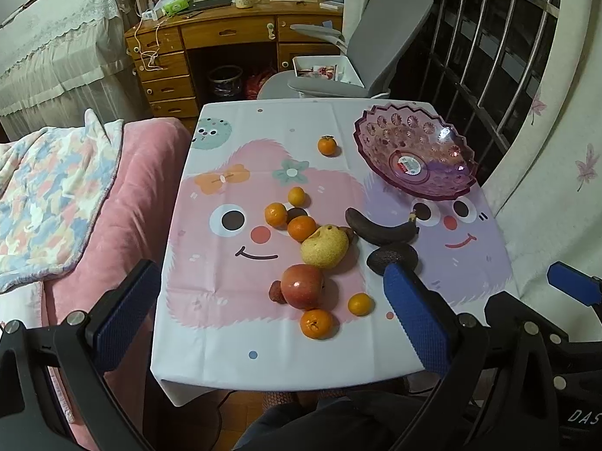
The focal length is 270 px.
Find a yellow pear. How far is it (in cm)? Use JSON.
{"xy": [325, 247], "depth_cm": 36.4}
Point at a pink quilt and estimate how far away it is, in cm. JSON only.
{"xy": [132, 226], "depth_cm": 65.2}
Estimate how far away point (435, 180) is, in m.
0.487
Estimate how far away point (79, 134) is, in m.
0.877
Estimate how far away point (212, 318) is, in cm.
36.7
